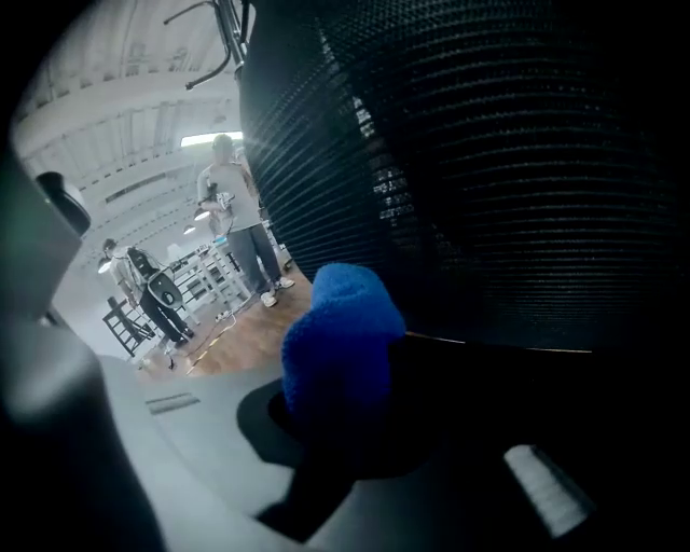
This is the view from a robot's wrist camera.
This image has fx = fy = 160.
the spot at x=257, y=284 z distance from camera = 1.40 metres.
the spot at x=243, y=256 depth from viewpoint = 1.24 metres.
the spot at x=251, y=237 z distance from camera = 1.27 metres.
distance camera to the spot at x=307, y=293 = 1.34 metres.
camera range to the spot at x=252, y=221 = 1.22 metres.
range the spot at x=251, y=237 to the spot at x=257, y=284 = 0.42 metres.
